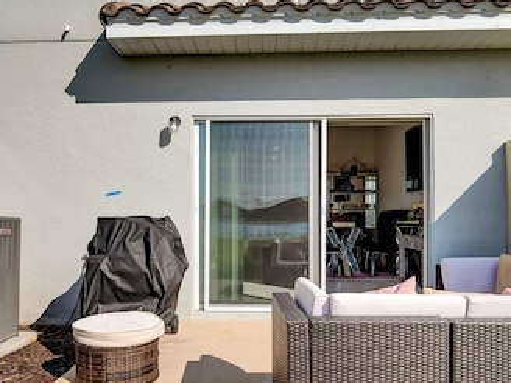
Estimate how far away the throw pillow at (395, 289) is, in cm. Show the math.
Edge pixels: (365, 293), (415, 275)
Actual size ≈ 32.6 cm
Size in pixels = √((415 − 365)² + (293 − 275)²) = 53 px
Focal length ≈ 440 px
Depth = focal length × actual size / size in pixels = 440 × 32.6 / 53 = 270.6 cm
